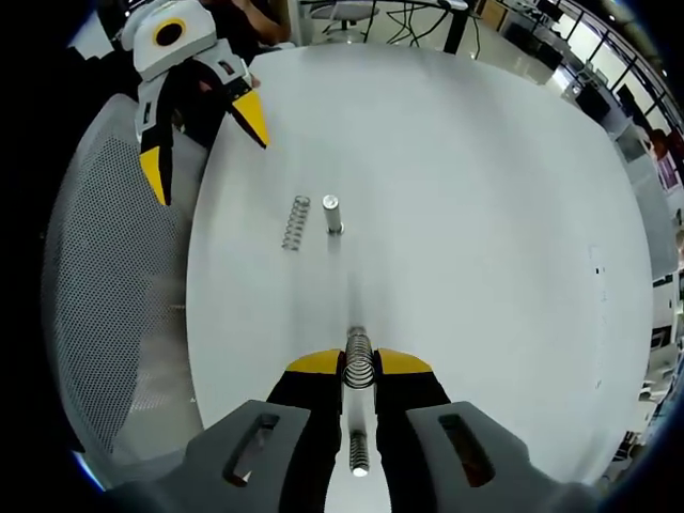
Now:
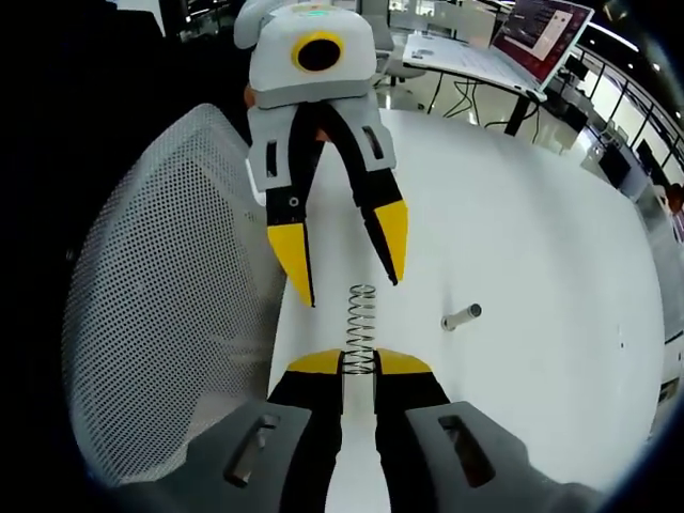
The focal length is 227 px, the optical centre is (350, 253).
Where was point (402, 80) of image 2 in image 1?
[353, 23]
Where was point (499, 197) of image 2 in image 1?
[413, 102]
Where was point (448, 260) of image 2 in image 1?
[340, 163]
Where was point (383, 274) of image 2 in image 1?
[271, 186]
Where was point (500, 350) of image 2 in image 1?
[409, 253]
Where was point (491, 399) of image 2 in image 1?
[403, 311]
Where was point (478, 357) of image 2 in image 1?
[378, 260]
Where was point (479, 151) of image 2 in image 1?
[397, 66]
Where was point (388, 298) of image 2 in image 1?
[275, 207]
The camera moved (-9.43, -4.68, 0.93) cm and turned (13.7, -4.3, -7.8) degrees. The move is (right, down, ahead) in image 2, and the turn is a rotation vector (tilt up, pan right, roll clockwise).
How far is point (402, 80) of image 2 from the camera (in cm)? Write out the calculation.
Match in image 1: (353, 23)
Lens distortion: too large to triangulate
Depth ≈ 171.2 cm
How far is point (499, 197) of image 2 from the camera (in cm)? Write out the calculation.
Match in image 1: (413, 102)
Lens distortion: too large to triangulate
Depth ≈ 28.9 cm
